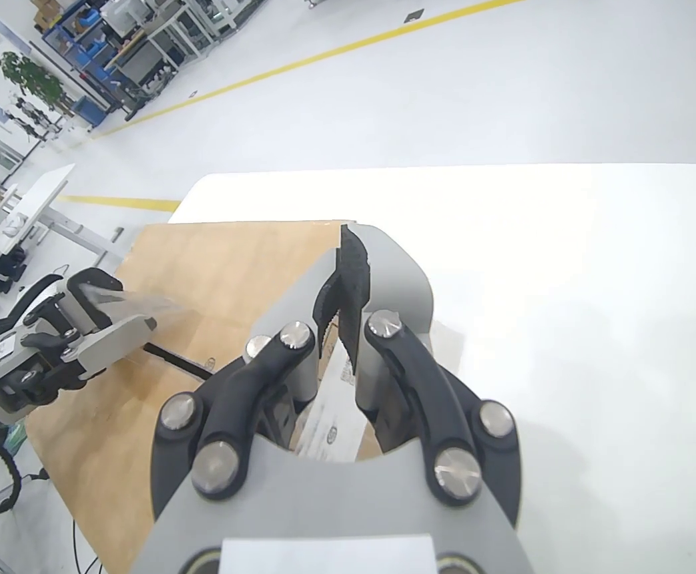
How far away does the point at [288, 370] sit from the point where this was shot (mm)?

82 mm

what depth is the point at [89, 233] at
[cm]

171.2 cm

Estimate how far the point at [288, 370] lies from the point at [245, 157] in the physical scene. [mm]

2182 mm

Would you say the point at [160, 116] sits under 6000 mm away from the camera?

yes

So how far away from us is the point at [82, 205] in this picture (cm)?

326.2 cm

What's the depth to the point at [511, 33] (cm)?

134.0 cm

